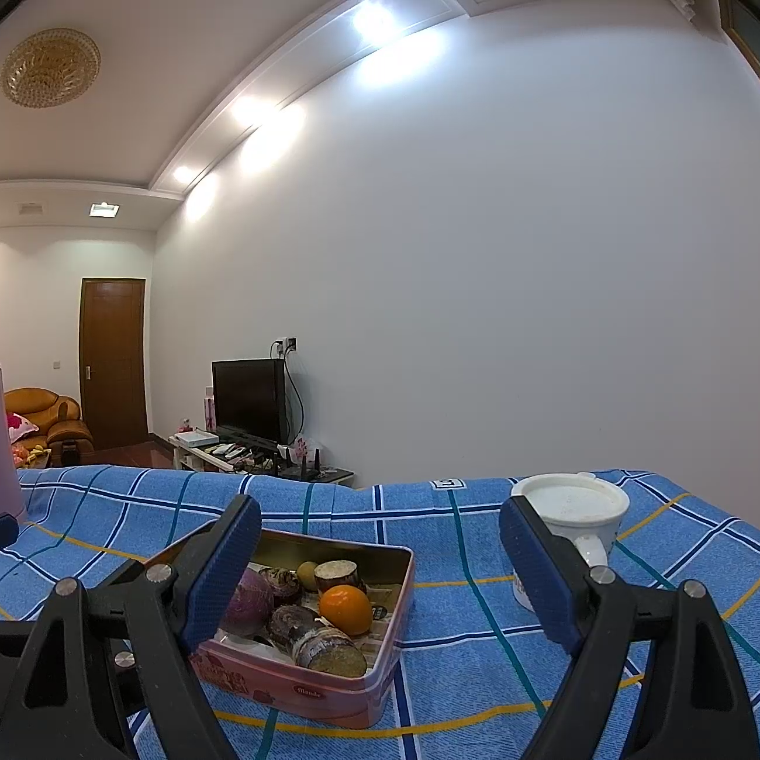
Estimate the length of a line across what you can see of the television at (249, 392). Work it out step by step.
True span ≈ 44.6 cm
Edges: (247, 360), (252, 437)
Span in pixels = √((252 - 247)² + (437 - 360)²) = 77 px
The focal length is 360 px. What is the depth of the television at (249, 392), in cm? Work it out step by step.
Distance = focal length × true span / span in pixels = 360 × 44.6 / 77 = 208.5 cm
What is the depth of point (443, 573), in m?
0.309
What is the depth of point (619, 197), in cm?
84.9
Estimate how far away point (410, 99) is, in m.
1.298
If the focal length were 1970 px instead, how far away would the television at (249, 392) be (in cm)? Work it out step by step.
Distance = focal length × true span / span in pixels = 1970 × 44.6 / 77 = 1141.1 cm
